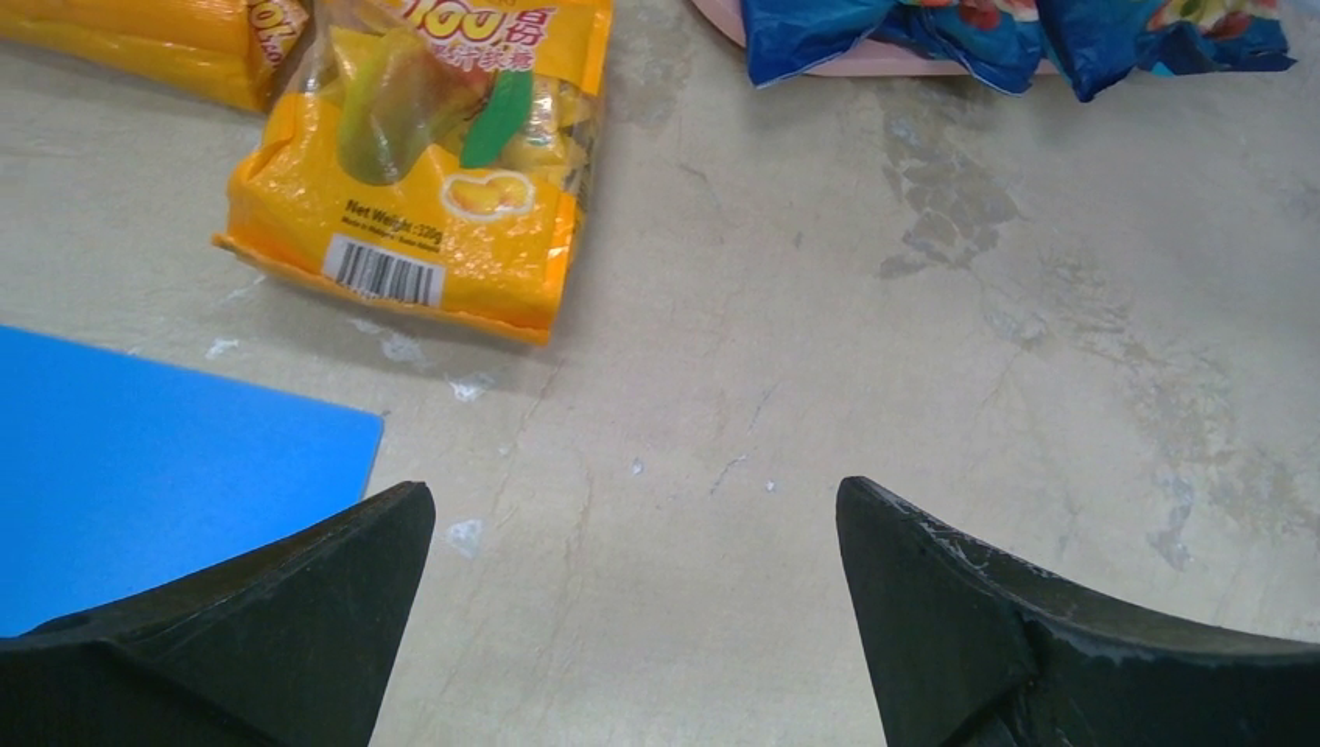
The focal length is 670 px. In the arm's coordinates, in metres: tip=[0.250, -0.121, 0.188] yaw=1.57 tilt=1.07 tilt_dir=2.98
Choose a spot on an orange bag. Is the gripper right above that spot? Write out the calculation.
Orange bag: at (204, 45)
Where the gripper would land: (547, 511)
Offset right in the picture ≈ -0.152 m
Offset up in the picture ≈ 0.185 m
Picture right, in the arm's axes = (cos(yaw), sin(yaw)) = (cos(1.57), sin(1.57)) = (0.001, 1.000)
Picture up, in the arm's axes = (-sin(yaw), cos(yaw)) = (-1.000, 0.001)
Move = offset right × picture right + offset up × picture up = -0.152 × (0.001, 1.000) + 0.185 × (-1.000, 0.001) = (-0.185, -0.152) m
Target = tip + move = (0.250, -0.121) + (-0.185, -0.152) = (0.065, -0.273) m
Distance to move = √((-0.185)² + (-0.152)²) = 0.239 m
Lined up (within 0.02 m)? 0.239 ≥ 0.02, so no
